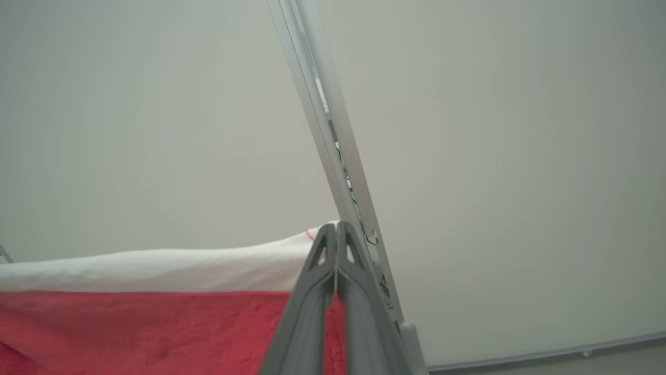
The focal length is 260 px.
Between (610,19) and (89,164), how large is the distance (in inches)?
38.46

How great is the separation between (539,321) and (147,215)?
903 mm

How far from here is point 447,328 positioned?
0.59m

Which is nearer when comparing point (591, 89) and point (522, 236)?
point (591, 89)

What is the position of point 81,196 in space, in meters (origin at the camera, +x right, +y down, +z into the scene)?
(-0.591, 0.022, 0.588)

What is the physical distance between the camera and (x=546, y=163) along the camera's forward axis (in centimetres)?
43.2

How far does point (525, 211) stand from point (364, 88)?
0.37 m

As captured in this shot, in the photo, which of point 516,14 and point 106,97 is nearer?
point 516,14

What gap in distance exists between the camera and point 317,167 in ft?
1.58

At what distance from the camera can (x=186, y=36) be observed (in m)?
0.42

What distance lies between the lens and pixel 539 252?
49.3 cm

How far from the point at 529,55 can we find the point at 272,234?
54.8 centimetres

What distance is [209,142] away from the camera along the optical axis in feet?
1.62

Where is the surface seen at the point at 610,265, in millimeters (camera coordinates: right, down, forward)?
(545, 153, 479)

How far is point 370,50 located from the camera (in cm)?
40.5

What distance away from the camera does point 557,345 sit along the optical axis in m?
0.56

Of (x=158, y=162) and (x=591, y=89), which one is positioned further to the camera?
(x=158, y=162)

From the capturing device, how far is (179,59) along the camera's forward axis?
43.9 cm

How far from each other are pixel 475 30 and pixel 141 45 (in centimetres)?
54.9

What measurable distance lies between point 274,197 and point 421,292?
382mm

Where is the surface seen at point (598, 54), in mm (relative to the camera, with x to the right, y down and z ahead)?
(399, -199, 363)
